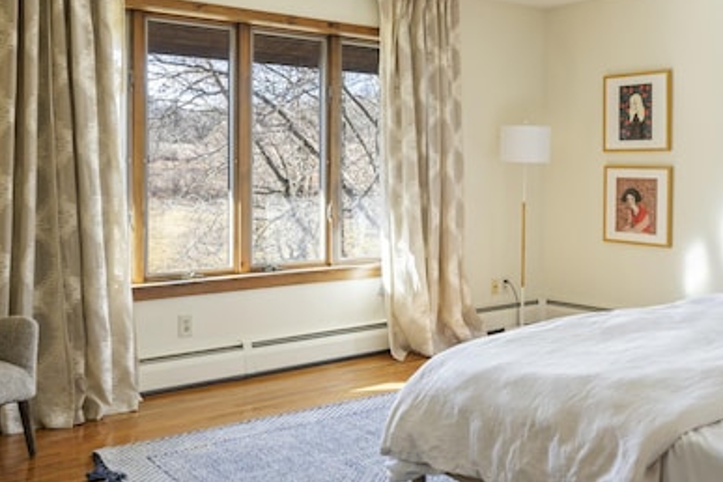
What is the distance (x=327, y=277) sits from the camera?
17.0ft

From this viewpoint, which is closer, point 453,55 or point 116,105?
point 116,105

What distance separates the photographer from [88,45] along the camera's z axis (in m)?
4.12

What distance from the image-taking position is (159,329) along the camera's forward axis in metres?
4.63

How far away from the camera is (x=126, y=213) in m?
4.32

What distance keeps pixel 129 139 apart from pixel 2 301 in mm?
1109

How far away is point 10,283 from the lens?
401 centimetres

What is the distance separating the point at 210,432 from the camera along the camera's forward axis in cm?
390

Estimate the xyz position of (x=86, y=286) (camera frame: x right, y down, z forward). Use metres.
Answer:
(-1.35, 0.22, 4.15)

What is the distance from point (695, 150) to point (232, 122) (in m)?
2.93

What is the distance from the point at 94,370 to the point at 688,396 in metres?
3.05

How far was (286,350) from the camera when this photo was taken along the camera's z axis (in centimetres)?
504

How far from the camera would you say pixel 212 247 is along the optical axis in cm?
487

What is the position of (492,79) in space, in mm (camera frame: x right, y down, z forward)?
(965, -1192, 5835)

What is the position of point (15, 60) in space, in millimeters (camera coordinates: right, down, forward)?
(-1613, -850, 3953)

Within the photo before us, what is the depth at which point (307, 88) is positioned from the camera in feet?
16.9

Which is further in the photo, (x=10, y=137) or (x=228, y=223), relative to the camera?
(x=228, y=223)

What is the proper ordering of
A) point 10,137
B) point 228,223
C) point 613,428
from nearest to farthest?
point 613,428
point 10,137
point 228,223

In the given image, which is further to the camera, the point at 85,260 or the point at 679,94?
the point at 679,94

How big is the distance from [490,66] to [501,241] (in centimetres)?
131

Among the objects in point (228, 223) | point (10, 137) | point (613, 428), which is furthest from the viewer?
point (228, 223)

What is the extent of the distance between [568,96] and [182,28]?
284cm

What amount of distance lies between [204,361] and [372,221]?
1462 mm
